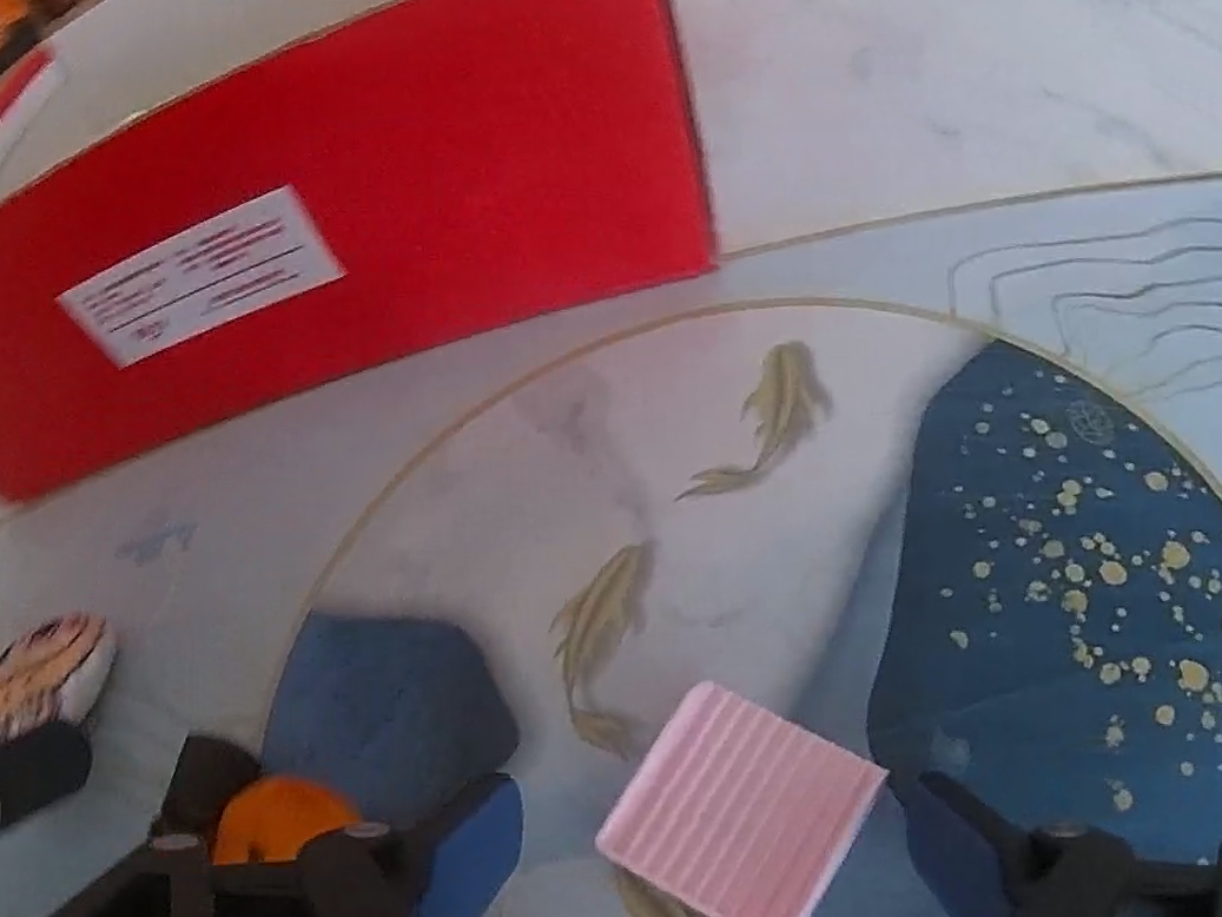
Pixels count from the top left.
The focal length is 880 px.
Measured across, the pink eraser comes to forty-three millimetres.
